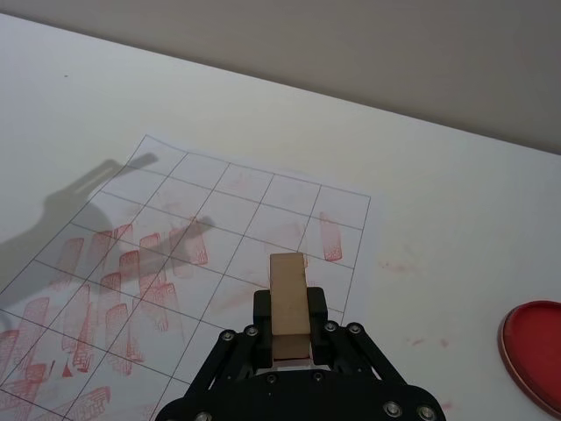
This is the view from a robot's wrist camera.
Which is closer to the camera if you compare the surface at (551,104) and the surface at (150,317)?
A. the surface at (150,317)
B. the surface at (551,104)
A. the surface at (150,317)
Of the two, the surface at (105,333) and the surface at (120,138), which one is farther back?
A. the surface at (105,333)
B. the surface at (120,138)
B. the surface at (120,138)
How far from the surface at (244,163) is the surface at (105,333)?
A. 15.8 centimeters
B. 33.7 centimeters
A. 15.8 centimeters
